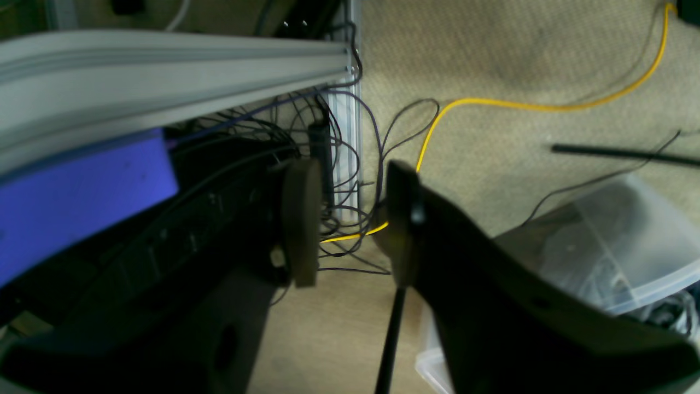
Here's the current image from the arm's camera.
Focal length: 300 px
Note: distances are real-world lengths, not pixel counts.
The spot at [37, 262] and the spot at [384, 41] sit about 61.1 centimeters from each other.
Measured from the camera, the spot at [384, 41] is 59.8 centimeters away.
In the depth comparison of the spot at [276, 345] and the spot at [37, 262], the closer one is the spot at [37, 262].
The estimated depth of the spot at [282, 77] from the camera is 35.6 centimeters.
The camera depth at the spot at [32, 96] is 14.4 centimeters.
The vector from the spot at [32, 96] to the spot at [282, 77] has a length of 24.2 centimeters.
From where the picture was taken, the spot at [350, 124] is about 67.0 centimeters away.
